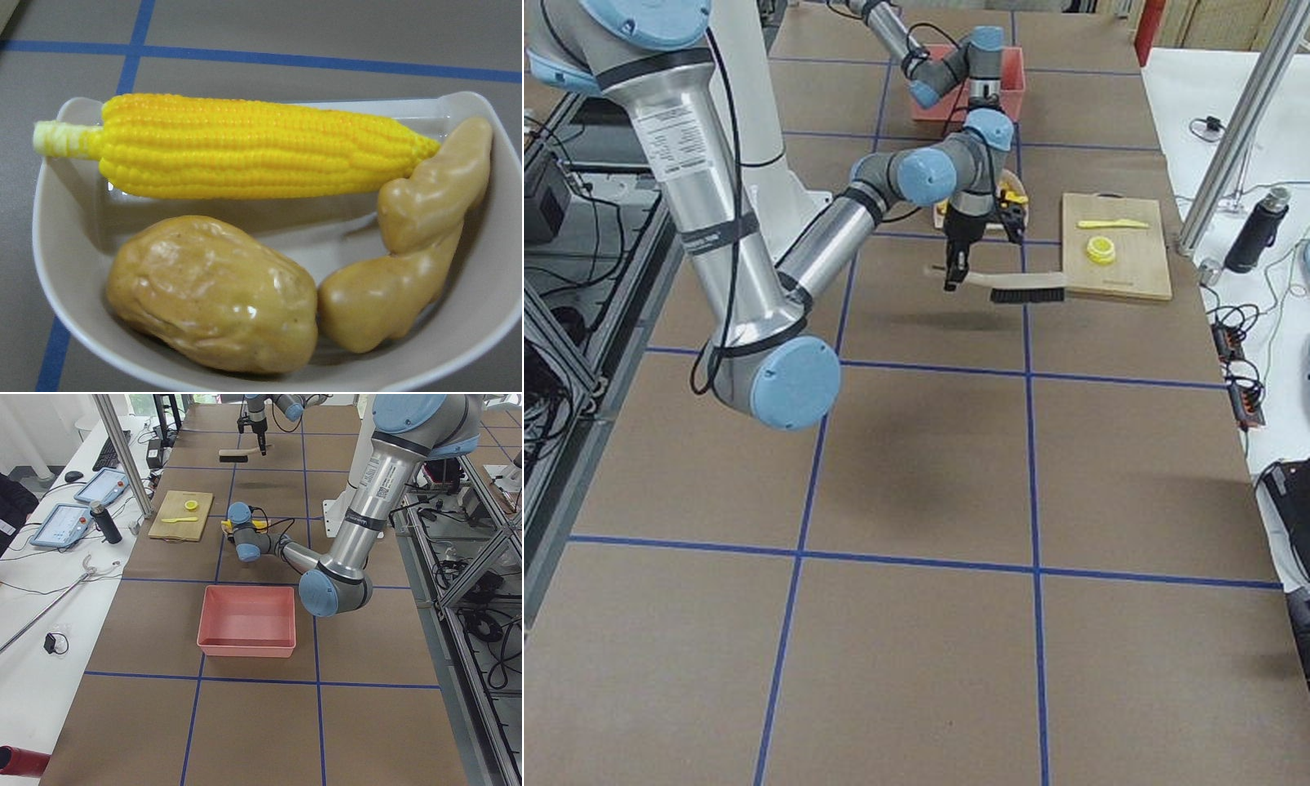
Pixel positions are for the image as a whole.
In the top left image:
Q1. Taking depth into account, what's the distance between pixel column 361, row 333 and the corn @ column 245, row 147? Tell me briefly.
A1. That's roughly 8.9 cm.

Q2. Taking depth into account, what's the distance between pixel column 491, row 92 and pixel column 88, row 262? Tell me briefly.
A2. That's roughly 26.4 cm.

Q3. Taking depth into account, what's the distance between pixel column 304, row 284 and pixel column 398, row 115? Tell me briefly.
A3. That's roughly 14.2 cm.

